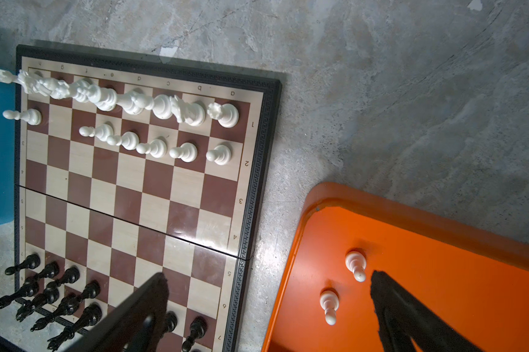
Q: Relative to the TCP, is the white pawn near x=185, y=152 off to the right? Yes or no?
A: No.
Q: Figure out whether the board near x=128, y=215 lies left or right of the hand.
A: Left.
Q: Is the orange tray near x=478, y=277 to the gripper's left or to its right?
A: Right.
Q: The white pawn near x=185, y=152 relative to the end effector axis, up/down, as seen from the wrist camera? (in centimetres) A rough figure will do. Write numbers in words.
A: Up: two centimetres.
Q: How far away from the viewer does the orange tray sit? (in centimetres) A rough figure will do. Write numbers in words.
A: Fifteen centimetres.
